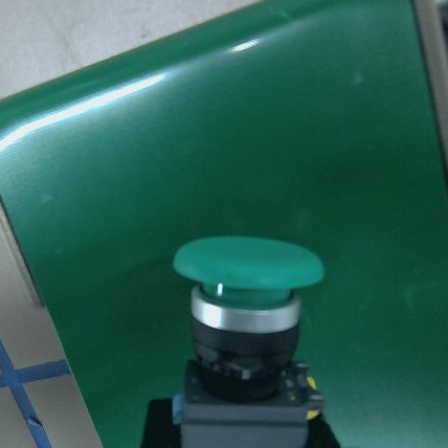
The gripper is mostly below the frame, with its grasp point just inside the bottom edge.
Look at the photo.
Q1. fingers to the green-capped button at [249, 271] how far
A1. roughly 61 millimetres

